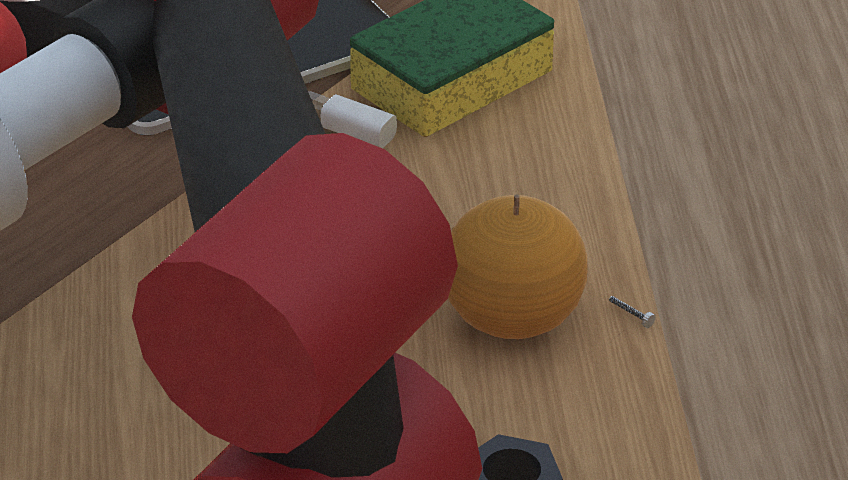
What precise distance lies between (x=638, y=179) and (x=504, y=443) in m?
1.238

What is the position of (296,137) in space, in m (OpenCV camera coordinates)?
(-0.045, -0.036, 0.971)

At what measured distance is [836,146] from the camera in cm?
244.0

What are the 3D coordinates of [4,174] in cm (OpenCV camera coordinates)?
(-17.8, -2.8, 116.6)

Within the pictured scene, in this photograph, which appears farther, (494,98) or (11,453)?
(494,98)

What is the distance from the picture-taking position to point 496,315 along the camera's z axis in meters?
1.234

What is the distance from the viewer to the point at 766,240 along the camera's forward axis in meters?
2.335

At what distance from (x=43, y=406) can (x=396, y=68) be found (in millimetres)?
269

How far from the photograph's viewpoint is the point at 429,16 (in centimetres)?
141.3

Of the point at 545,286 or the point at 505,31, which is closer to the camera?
the point at 545,286

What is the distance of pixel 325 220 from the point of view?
2.846ft

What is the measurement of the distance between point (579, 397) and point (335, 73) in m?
0.274

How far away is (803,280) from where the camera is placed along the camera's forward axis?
2.293 meters

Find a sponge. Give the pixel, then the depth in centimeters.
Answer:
(450,58), 138.4 centimeters

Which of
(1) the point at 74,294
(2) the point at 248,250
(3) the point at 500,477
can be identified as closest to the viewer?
(2) the point at 248,250

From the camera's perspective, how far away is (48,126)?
1.199 meters

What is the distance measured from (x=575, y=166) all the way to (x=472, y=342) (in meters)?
0.144

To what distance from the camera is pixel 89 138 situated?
54.52 inches
